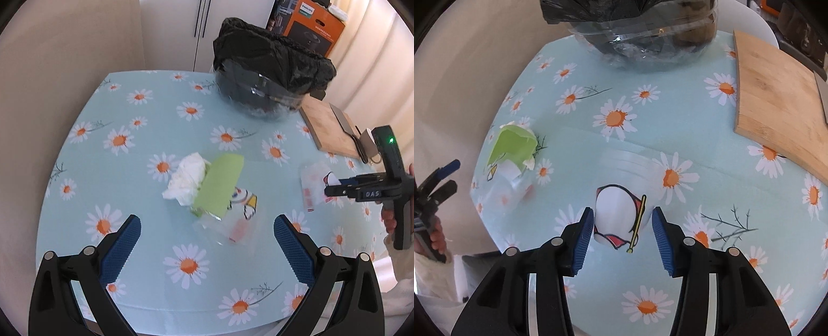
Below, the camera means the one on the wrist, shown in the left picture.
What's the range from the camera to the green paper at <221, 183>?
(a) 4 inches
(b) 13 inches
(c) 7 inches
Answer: c
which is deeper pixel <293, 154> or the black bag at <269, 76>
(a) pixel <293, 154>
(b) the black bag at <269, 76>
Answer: a
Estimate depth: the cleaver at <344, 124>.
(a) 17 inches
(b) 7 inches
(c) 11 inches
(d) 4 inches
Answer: a
